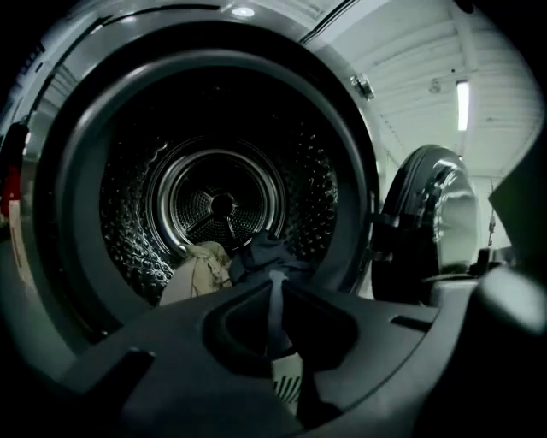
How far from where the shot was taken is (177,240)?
44.1cm

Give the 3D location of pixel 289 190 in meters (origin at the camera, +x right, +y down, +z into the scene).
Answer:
(0.072, -0.129, 0.583)

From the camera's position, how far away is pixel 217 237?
53.5 centimetres

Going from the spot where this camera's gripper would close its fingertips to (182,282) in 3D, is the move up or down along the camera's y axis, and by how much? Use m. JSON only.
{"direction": "down", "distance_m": 0.080}

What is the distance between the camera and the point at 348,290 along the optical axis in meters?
0.22

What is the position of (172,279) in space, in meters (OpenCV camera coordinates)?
(-0.208, 0.126, 0.209)

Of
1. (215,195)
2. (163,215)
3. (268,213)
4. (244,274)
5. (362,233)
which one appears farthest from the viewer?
(268,213)

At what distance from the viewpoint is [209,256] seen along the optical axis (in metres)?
0.29

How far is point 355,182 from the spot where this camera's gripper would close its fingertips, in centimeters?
18.9

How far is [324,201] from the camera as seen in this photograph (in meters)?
0.41

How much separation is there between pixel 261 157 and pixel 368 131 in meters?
0.46

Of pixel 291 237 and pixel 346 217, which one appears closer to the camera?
pixel 346 217

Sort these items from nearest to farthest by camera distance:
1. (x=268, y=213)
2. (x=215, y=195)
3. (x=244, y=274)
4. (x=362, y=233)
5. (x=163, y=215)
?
1. (x=362, y=233)
2. (x=244, y=274)
3. (x=163, y=215)
4. (x=215, y=195)
5. (x=268, y=213)

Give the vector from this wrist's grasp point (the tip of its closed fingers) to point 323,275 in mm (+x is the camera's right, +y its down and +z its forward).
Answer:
(96, 65, 136)

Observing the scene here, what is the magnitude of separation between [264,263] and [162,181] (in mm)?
457

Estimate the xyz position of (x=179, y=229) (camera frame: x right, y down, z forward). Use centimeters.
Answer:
(-38.4, 4.7, 45.4)

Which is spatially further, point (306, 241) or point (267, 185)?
point (267, 185)

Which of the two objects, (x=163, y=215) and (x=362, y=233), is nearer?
(x=362, y=233)

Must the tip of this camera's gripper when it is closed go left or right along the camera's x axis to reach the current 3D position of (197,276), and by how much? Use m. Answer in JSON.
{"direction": "left", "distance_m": 0.175}

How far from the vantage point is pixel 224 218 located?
1.771 ft

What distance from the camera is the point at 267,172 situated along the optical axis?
57.5 cm

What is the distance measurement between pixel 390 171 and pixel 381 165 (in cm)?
4.9

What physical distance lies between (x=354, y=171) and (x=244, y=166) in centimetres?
47.6

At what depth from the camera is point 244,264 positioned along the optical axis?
1.009ft

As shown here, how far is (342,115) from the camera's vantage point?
0.15 meters

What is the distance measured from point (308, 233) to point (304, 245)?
4.7 centimetres

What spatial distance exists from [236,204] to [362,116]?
52.1cm
